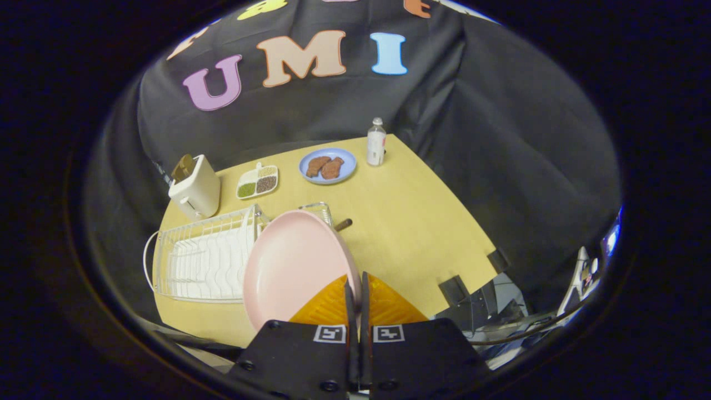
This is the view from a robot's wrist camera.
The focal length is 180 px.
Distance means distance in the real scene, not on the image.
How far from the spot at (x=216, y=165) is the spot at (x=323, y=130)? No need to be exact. About 0.65 m
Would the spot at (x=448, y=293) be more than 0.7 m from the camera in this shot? Nope
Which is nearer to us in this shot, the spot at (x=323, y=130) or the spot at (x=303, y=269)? The spot at (x=303, y=269)
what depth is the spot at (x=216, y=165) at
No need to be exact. About 0.78 m
